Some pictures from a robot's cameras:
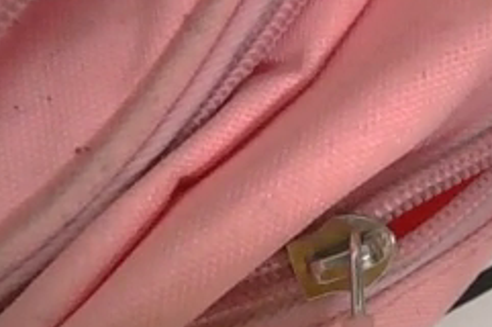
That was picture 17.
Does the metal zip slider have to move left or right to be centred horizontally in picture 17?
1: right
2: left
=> 2
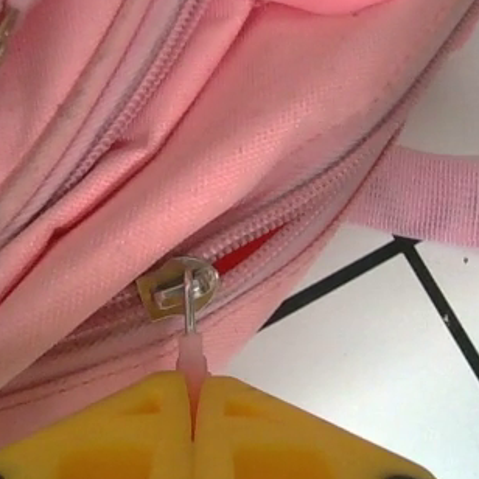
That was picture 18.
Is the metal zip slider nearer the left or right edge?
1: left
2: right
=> 1
